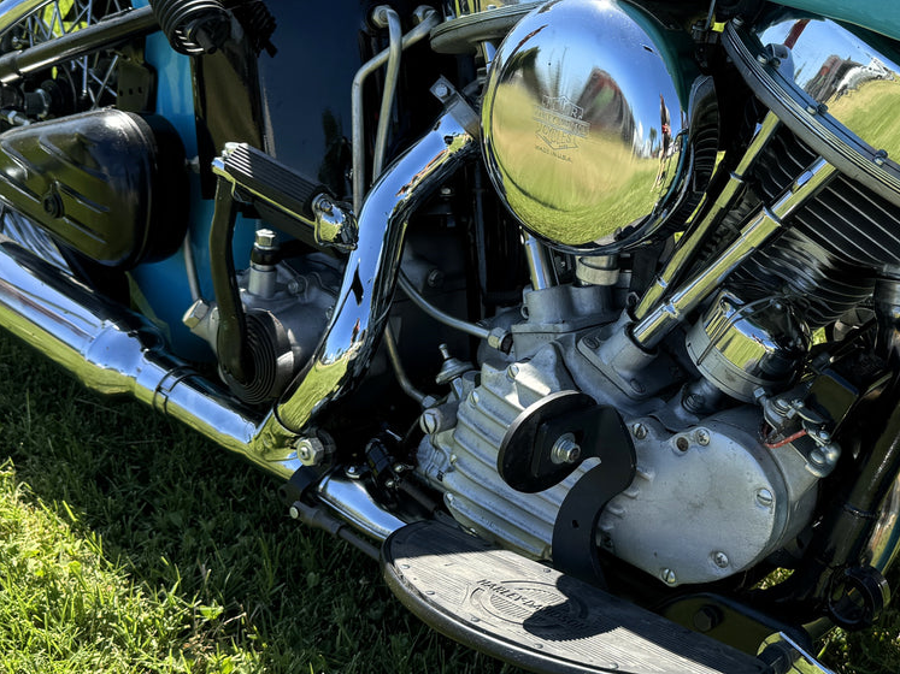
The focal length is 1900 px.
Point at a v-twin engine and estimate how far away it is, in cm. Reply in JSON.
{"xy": [688, 262], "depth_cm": 147.7}
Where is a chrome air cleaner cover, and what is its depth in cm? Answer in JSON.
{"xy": [593, 123], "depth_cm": 142.9}
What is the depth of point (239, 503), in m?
1.877
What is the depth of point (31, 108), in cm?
195.8
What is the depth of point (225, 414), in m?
1.719
